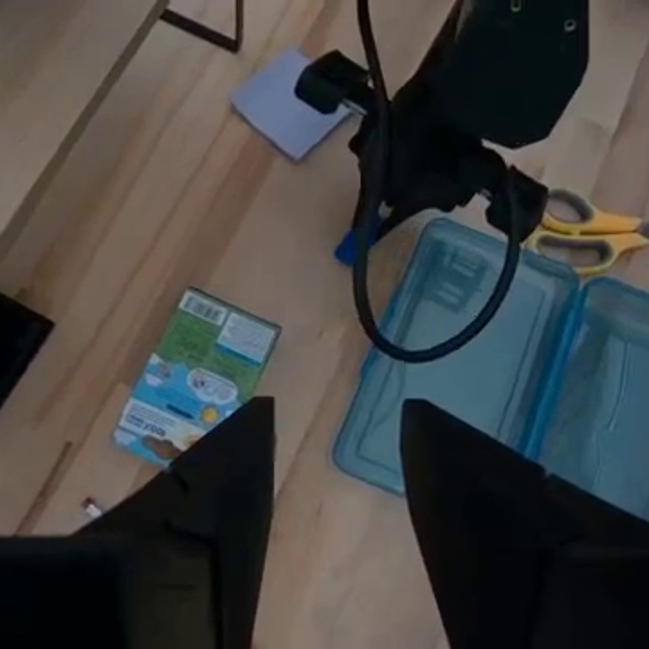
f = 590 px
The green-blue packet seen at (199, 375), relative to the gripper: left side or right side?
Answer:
left
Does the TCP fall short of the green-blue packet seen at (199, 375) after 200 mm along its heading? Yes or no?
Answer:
yes
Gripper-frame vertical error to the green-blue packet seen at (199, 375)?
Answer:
down: 105 mm
